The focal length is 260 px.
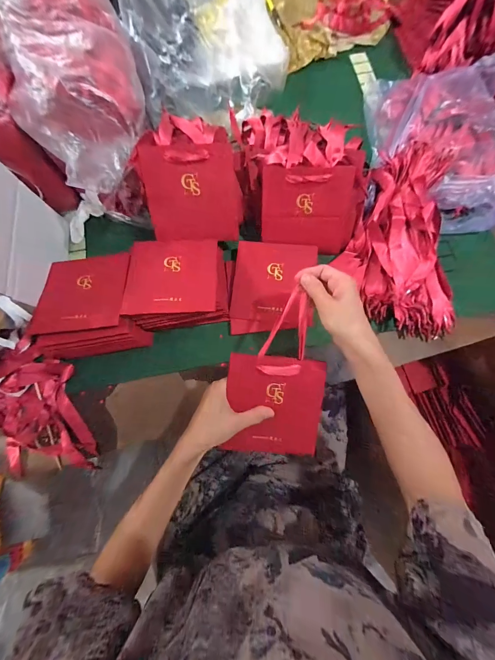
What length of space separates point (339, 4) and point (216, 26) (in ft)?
1.007

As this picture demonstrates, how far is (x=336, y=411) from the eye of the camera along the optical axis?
53.1cm

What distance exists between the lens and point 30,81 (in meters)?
0.333

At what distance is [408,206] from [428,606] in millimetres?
508

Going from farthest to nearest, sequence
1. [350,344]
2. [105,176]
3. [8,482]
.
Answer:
[8,482]
[105,176]
[350,344]

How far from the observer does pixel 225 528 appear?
43.2 cm

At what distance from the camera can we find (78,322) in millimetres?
384

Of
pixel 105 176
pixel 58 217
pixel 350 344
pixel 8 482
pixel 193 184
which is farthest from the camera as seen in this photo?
pixel 8 482

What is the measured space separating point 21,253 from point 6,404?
24.5 cm

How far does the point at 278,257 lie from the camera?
18.04 inches

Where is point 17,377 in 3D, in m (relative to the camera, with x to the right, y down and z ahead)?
(-0.373, 0.076, 0.420)

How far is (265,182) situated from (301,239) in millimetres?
109

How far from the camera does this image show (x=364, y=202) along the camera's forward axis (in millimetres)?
437

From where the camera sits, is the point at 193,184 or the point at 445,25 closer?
the point at 193,184

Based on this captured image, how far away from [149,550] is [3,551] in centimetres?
83.0

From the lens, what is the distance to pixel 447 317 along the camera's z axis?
421 millimetres

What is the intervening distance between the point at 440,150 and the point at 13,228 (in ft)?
2.327

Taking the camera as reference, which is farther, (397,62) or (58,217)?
(397,62)

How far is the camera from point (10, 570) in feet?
2.496

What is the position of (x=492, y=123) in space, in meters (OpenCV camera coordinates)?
(0.425, -0.358, 0.449)

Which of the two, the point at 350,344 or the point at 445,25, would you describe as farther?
the point at 445,25

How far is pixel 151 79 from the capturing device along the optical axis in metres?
0.506

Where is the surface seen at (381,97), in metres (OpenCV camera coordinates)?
(0.272, -0.472, 0.527)
